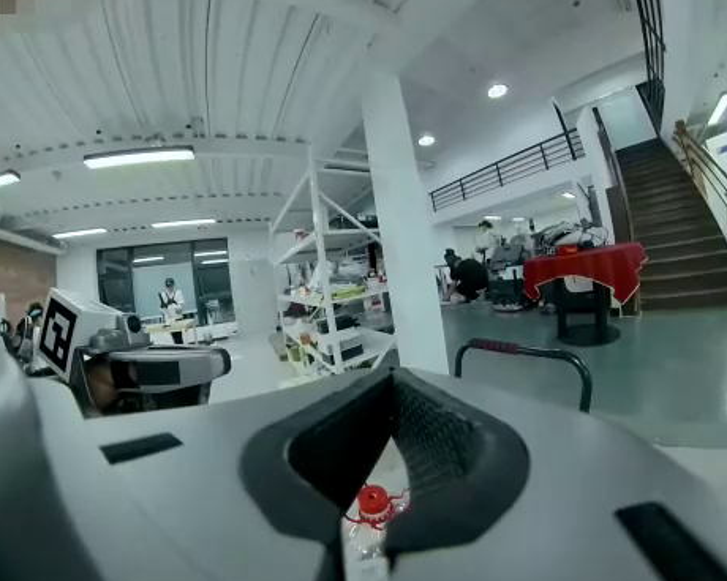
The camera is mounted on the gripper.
**distance from pixel column 435, row 51 to pixel column 261, row 326, in m? Just the number.**
7.39

**How far into the scene is pixel column 394, row 74, counting from the camera, in m? Just the number.**
1.38

**How far does the camera sit from pixel column 435, row 51, in m? Just the number.**
3.30

**From the camera, how far is pixel column 280, row 171, in m? Just the number.**
3.38

**Need the closer of pixel column 223, row 343 and pixel column 457, row 160 to the camera.**
pixel column 223, row 343

**dist pixel column 280, row 171 to pixel column 223, row 343, in m? Just the number.**
4.13

